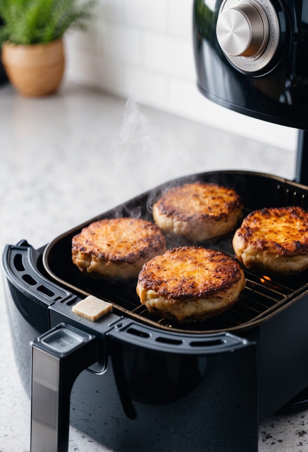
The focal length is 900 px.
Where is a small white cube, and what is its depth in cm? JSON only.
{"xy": [92, 308], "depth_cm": 67.7}
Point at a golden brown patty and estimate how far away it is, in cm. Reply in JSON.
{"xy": [190, 283], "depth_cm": 70.8}
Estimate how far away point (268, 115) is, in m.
0.725
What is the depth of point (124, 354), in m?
0.662
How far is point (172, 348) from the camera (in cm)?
64.8
